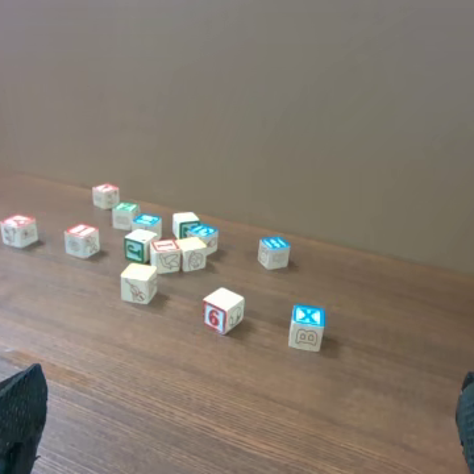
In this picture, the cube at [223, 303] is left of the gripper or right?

left

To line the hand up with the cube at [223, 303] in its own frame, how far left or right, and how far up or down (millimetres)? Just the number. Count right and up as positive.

[-30, -159]

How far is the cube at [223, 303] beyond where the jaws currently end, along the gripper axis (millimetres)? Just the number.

276

